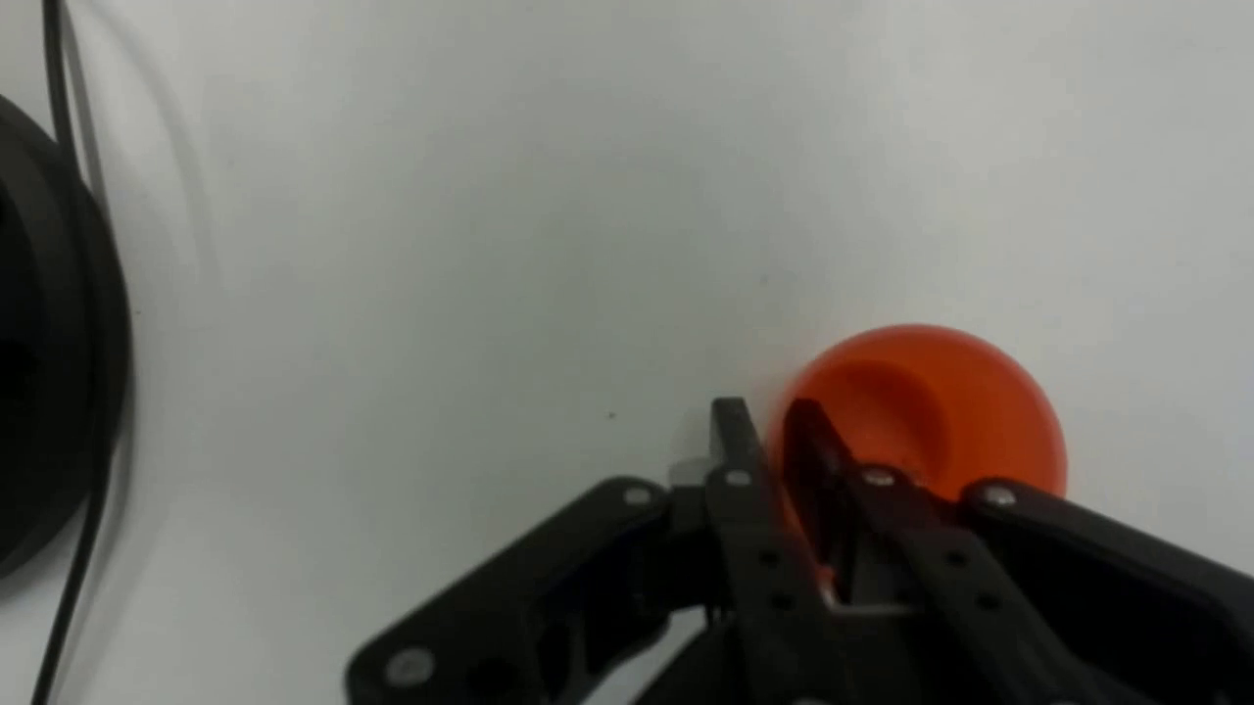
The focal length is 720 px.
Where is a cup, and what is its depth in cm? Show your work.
Location: (980, 411)
Endpoints: (821, 353), (1067, 467)
Span in the image = √((1067 - 821)² + (467 - 353)²) = 271 px
Actual span ≈ 6.2 cm
Depth = focal length · actual span / span in the image = 720 · 6.2 / 271 = 16.5 cm
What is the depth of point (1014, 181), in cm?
17.2
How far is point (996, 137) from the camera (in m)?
0.172
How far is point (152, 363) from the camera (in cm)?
19.6
